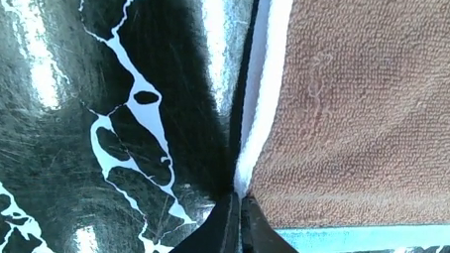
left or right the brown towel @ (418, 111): right
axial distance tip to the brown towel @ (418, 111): 2.4 cm
